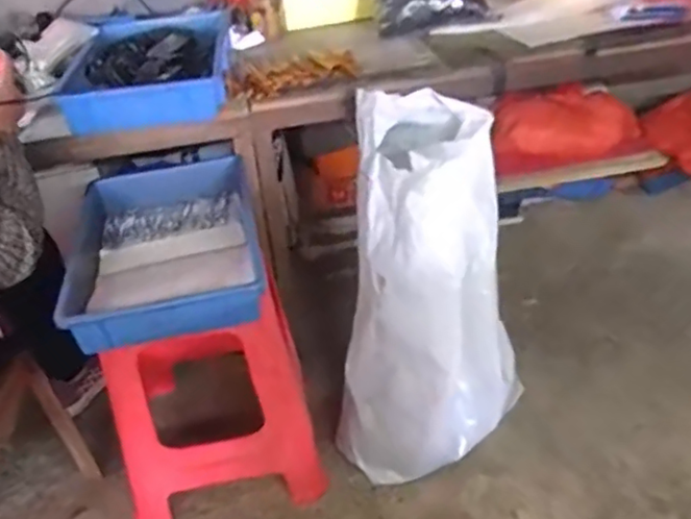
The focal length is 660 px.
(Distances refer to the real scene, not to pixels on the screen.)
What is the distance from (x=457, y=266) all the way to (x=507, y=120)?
33.94 inches

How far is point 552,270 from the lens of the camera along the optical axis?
1880 mm

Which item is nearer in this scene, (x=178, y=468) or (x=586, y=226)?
(x=178, y=468)

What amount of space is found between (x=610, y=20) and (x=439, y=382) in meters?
0.893

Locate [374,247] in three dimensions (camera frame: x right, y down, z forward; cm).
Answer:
(4.8, -1.9, 116.7)

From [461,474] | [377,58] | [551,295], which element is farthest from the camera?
[551,295]

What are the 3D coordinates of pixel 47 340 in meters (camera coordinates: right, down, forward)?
(-0.664, 0.181, 1.422)

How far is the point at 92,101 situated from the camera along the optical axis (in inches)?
45.37

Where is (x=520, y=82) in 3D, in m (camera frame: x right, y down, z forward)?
(0.338, -0.343, 1.342)

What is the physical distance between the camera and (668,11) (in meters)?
1.518

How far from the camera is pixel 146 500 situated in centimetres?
118.7

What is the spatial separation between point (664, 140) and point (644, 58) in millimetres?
563

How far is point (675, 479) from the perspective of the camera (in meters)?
1.210

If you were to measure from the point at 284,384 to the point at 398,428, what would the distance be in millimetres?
266

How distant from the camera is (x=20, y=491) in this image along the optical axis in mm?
1354

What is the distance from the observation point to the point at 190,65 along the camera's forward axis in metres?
1.320

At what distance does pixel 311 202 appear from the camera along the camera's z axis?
1.881 metres

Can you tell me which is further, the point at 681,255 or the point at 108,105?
the point at 681,255

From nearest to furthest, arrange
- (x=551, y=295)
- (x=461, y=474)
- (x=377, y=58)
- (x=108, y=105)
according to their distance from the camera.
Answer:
(x=108, y=105) → (x=461, y=474) → (x=377, y=58) → (x=551, y=295)

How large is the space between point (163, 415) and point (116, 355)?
0.636 m

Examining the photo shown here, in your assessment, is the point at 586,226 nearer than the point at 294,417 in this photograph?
No

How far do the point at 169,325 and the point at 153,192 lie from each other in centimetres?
43.2

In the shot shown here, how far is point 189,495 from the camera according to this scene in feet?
4.169
